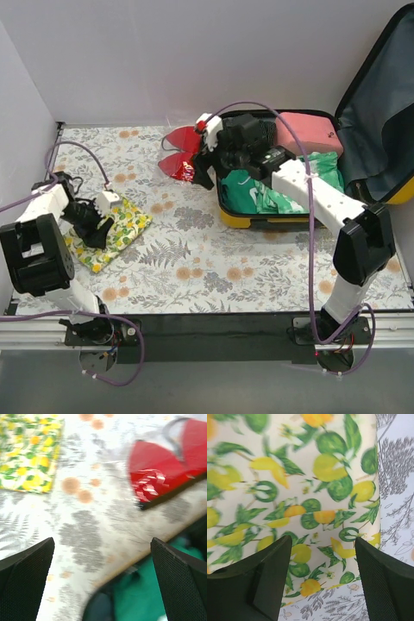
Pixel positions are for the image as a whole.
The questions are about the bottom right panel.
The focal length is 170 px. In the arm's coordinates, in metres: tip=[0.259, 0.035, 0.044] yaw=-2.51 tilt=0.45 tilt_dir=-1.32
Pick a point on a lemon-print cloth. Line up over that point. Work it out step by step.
Lemon-print cloth: pixel (318, 479)
Spot straight below the gripper: (319, 533)
Offset right in the image ≈ -0.001 m
Offset up in the image ≈ 0.051 m
Image right, in the arm's axes = (cos(yaw), sin(yaw)) = (cos(-2.51), sin(-2.51)) = (-0.807, -0.590)
Image up, in the arm's axes = (-sin(yaw), cos(yaw)) = (0.590, -0.807)
Move = offset right × image right + offset up × image up = -0.001 × (-0.807, -0.590) + 0.051 × (0.590, -0.807) = (0.031, -0.041) m
New position = tip + move = (0.259, 0.035) + (0.031, -0.041) = (0.290, -0.006) m
Length of the move = √(0.031² + (-0.041)²) = 0.051 m
Already lined up (within 0.02 m)? 0.051 ≥ 0.02, so no
